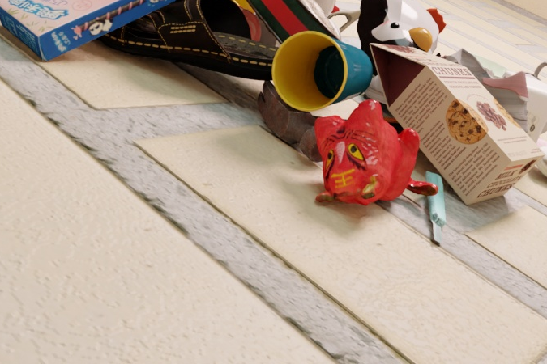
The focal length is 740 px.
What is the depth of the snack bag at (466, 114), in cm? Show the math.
Edges: (376, 43), (509, 190)
Real size across the view ≈ 22.2 cm
Size in the image = √((509 - 376)² + (190 - 43)²) = 198 px
Distance from the camera = focal length · real size / size in the image = 740 · 22.2 / 198 = 83.0 cm
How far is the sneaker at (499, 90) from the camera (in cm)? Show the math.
Edges: (365, 95), (534, 128)
Real size across the view ≈ 21.8 cm
Size in the image = √((534 - 365)² + (128 - 95)²) = 172 px
Distance from the camera = focal length · real size / size in the image = 740 · 21.8 / 172 = 93.8 cm
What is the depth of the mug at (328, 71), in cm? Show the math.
Edges: (271, 71), (373, 71)
Real size across the view ≈ 10.7 cm
Size in the image = 373 - 271 = 102 px
Distance from the camera = focal length · real size / size in the image = 740 · 10.7 / 102 = 77.6 cm
